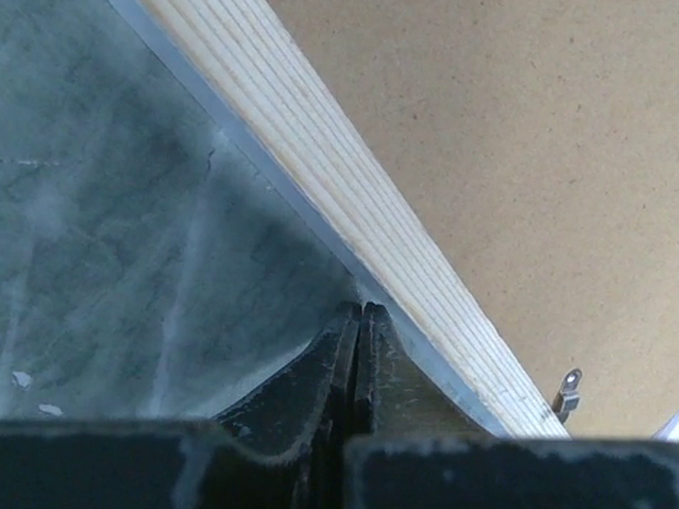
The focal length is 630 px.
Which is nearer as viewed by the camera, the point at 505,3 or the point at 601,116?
the point at 505,3

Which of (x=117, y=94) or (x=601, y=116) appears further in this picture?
(x=601, y=116)

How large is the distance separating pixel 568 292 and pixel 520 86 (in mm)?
71

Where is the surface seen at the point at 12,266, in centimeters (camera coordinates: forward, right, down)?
(11.0, -5.5, 0.2)

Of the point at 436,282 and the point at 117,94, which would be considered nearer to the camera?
the point at 117,94

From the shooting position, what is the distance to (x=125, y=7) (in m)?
0.098

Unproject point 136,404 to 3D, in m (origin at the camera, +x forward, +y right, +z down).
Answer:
(0.134, -0.042, 0.031)

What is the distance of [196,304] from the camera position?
0.433ft

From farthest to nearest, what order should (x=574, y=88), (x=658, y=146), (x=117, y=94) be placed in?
(x=658, y=146), (x=574, y=88), (x=117, y=94)

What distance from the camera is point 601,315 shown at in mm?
200

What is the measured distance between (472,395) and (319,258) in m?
0.059

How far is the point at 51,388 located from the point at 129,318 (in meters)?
0.019

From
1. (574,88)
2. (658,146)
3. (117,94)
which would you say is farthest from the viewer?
(658,146)

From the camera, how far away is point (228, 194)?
0.414ft

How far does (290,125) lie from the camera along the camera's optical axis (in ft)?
0.353

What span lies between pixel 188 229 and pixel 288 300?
3.1 centimetres

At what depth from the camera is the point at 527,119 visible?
0.151 metres

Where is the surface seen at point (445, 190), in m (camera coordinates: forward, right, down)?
(0.146, 0.025, -0.015)

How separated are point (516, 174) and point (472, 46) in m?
0.037

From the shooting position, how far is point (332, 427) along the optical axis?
0.269 ft

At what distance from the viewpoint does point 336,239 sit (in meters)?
0.124

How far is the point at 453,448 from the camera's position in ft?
0.110

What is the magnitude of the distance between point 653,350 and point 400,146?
155mm
